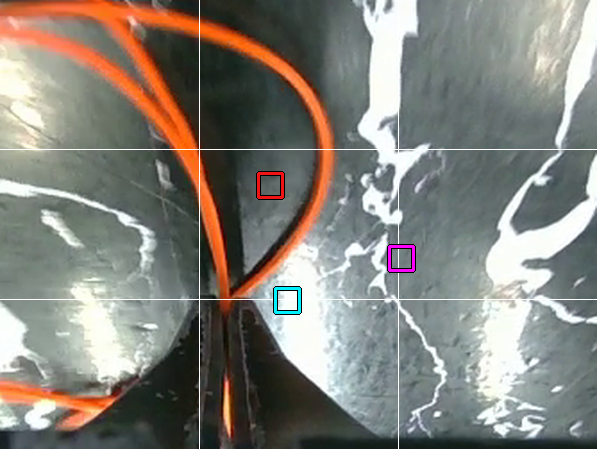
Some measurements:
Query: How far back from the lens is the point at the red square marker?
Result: 0.137 metres
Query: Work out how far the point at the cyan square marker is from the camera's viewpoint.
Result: 0.157 metres
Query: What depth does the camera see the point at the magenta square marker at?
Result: 0.154 metres
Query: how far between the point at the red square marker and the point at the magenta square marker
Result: 0.035 metres
